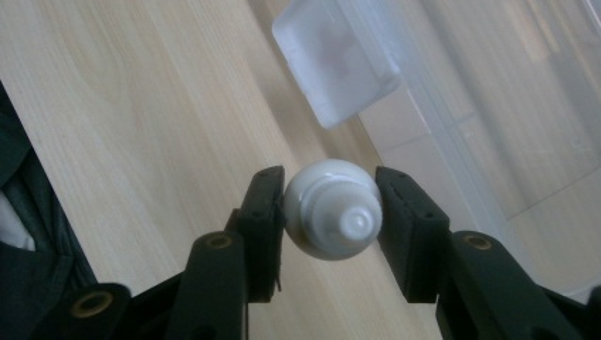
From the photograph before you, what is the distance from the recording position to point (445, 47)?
0.24 metres

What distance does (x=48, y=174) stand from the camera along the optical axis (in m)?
0.21

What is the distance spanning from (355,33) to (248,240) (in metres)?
0.11

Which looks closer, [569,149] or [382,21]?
[382,21]

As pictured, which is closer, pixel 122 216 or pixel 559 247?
pixel 122 216

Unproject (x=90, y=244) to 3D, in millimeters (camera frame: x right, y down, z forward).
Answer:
(-143, 51, 208)

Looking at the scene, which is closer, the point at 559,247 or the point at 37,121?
the point at 37,121

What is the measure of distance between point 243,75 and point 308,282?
15.6 cm

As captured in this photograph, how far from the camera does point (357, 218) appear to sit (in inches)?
2.89

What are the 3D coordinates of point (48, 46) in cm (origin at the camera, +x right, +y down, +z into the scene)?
(-17.5, -8.6, 21.3)

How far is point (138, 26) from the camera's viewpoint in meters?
0.22

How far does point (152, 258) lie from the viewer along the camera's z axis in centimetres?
21.2

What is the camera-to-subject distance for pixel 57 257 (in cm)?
29.3

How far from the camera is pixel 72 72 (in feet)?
0.70

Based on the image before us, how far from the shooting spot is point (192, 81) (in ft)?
0.72

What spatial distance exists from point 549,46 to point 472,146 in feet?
0.35

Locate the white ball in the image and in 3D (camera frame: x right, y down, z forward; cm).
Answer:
(333, 208), at (0.8, 1.0, 7.6)

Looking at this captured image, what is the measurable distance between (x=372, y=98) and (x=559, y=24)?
214 millimetres
